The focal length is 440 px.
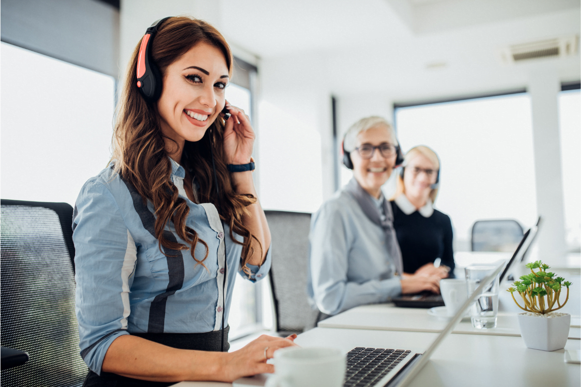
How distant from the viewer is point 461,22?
12.8 feet

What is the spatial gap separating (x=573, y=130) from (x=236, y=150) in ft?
16.4

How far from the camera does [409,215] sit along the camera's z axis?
8.18 ft

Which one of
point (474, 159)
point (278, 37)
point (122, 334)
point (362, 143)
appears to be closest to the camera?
point (122, 334)

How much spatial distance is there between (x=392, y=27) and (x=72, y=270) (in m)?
3.52

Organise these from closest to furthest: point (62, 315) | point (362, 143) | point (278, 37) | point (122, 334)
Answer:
point (122, 334) < point (62, 315) < point (362, 143) < point (278, 37)

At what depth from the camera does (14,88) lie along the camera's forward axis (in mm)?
2104

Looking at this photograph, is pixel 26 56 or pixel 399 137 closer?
pixel 26 56

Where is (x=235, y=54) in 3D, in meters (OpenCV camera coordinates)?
(-0.51, -1.30, 4.15)

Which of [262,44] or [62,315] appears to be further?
[262,44]

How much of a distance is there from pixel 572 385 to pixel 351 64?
435cm

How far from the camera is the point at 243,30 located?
12.5 ft

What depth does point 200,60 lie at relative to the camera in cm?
109

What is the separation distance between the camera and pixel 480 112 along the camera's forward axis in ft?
18.0

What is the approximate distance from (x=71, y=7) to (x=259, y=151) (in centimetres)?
218

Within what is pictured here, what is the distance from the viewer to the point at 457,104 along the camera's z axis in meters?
5.63

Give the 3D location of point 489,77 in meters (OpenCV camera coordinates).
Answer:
(2.28, -1.33, 5.08)

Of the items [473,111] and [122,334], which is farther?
[473,111]

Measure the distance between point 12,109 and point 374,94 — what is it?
4.50 m

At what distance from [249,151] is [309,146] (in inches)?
131

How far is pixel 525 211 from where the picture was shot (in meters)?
5.14

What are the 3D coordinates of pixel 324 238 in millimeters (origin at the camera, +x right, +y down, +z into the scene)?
(134, 178, 1763)

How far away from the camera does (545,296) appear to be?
1.15m
